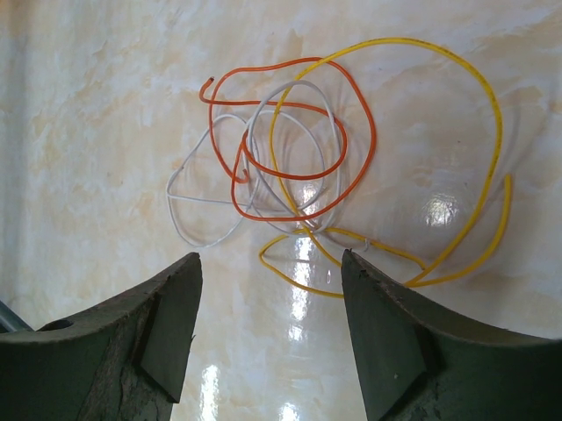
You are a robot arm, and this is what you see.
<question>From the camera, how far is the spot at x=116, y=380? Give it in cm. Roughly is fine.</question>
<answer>7 centimetres.</answer>
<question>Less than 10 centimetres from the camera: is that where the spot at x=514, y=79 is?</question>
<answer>No.</answer>
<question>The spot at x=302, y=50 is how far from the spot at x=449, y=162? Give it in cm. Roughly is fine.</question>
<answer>10 centimetres.</answer>
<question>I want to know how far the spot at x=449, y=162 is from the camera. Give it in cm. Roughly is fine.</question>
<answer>14 centimetres.</answer>
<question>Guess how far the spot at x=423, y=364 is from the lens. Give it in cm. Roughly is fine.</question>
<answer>7 centimetres.</answer>
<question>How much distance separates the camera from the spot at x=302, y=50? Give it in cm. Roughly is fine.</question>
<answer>18 centimetres.</answer>
